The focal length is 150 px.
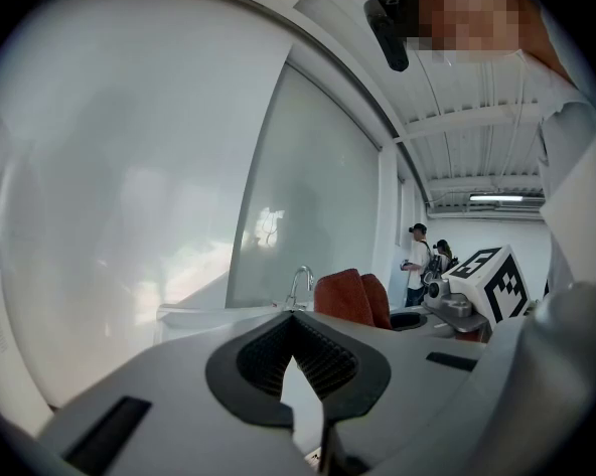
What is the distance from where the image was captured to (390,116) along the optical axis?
4.547 feet

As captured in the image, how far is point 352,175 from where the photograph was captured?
4.536ft

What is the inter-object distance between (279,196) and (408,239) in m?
2.58

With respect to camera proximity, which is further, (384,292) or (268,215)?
(268,215)

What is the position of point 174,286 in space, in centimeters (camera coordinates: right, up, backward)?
(-42.1, -16.7, -41.7)

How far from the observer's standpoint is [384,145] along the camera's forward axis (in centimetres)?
182.0

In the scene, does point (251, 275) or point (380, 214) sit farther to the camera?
point (380, 214)

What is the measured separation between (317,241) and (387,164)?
65.81 inches

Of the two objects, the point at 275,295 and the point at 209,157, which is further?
the point at 275,295

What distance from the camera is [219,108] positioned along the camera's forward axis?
476mm

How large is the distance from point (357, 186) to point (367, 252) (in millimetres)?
709

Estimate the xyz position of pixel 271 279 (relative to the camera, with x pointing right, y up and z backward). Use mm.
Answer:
(-149, -233, -828)

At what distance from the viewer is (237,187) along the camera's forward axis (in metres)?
0.55

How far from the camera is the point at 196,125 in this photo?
1.414ft

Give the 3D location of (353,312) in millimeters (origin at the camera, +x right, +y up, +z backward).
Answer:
(54, -72, -134)

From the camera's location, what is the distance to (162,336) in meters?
0.31

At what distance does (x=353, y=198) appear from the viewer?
1380mm

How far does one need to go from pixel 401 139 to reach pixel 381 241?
148.1 cm

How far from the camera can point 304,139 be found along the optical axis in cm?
98.3

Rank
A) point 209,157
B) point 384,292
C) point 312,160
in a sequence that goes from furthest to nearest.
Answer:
1. point 312,160
2. point 209,157
3. point 384,292

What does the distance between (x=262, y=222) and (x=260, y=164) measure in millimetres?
329

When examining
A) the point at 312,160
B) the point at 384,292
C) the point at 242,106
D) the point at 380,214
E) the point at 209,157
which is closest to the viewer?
the point at 384,292

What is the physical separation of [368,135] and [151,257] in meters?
2.34
